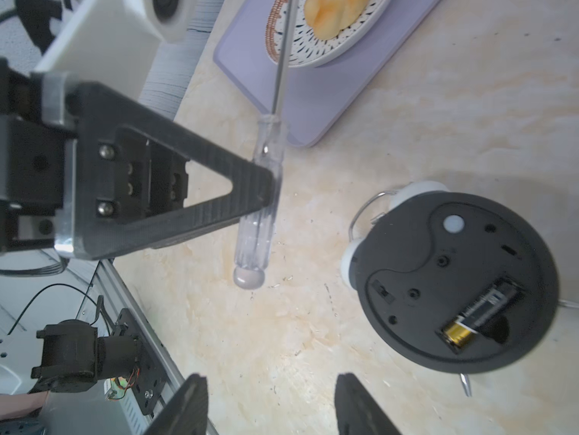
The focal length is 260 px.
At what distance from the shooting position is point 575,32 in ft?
0.744

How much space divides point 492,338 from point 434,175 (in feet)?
0.462

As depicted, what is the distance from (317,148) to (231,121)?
7.56 inches

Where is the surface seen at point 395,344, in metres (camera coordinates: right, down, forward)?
(0.075, 0.085, 0.187)

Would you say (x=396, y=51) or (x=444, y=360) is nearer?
(x=444, y=360)

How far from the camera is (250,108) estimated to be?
0.427m

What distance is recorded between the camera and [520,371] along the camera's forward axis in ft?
0.618

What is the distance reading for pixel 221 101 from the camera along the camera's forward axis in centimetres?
47.9

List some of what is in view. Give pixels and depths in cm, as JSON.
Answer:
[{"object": "alarm", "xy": [455, 264], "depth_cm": 17.8}]

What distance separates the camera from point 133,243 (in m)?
0.095

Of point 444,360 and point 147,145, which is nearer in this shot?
point 147,145

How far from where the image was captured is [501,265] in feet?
0.545

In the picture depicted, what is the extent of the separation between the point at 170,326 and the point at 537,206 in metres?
0.462

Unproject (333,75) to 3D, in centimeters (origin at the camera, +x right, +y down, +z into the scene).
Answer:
(5.5, -17.2, 34.7)

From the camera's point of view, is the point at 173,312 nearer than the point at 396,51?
No

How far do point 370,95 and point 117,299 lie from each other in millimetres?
548

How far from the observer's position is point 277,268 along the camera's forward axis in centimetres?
32.4

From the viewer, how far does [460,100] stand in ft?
0.848
